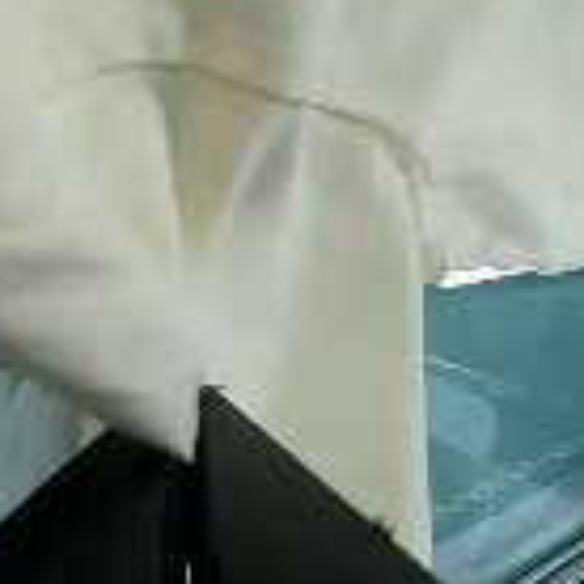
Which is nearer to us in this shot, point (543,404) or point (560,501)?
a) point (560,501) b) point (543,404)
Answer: b)
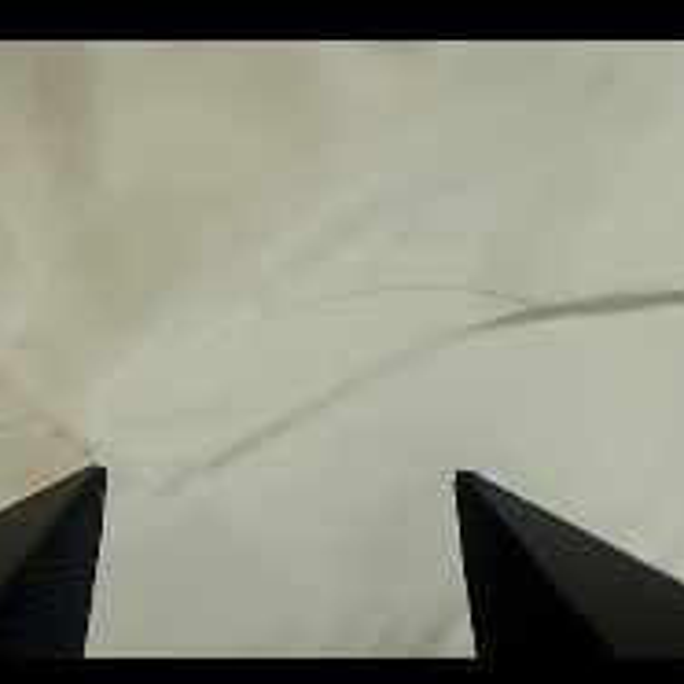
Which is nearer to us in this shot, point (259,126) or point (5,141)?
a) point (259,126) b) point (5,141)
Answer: b)
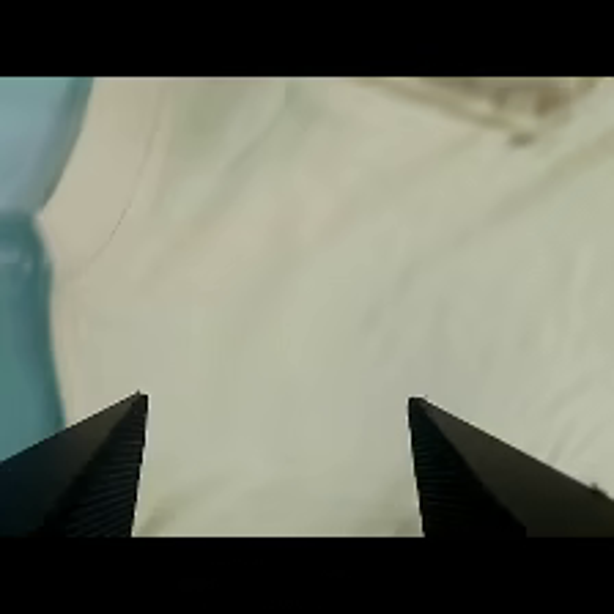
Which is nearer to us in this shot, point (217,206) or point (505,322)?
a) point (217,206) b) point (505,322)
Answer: a)
